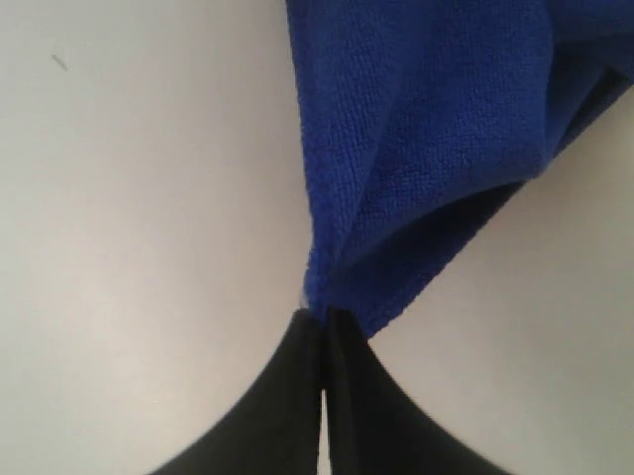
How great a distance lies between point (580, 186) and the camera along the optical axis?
20.1cm

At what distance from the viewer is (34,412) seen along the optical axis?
0.184 metres

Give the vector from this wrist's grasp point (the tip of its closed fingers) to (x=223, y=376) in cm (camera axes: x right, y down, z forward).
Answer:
(-3.8, 3.1, 7.2)

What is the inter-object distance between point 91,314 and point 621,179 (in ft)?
0.714

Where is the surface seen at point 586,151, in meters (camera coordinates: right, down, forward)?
(0.111, -0.026, 0.202)

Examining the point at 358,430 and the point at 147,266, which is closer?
the point at 358,430

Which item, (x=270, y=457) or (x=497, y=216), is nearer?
(x=270, y=457)

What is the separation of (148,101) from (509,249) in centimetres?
15.5

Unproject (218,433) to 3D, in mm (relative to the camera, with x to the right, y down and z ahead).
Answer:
(-13, 30, 68)

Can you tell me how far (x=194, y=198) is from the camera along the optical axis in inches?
7.42

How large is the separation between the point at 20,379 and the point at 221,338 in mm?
75

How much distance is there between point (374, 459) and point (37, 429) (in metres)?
0.174

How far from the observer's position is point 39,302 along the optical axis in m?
0.183

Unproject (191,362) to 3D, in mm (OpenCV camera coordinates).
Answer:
(-48, 57, 190)

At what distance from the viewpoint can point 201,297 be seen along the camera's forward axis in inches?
7.47

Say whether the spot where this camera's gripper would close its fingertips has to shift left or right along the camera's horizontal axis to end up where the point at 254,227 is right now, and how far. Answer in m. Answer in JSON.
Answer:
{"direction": "left", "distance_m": 0.026}

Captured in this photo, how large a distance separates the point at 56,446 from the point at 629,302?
23.3 cm

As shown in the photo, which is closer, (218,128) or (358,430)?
(358,430)

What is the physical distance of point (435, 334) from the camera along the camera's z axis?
19.9 cm

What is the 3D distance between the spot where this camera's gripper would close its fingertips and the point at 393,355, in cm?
8.7

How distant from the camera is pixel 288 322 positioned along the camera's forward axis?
193 millimetres

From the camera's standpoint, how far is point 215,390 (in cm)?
19.1

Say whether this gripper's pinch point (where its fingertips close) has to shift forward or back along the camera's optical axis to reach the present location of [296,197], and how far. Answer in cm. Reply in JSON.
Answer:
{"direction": "forward", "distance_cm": 7.3}

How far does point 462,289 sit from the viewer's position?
0.199m

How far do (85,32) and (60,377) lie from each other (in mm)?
129
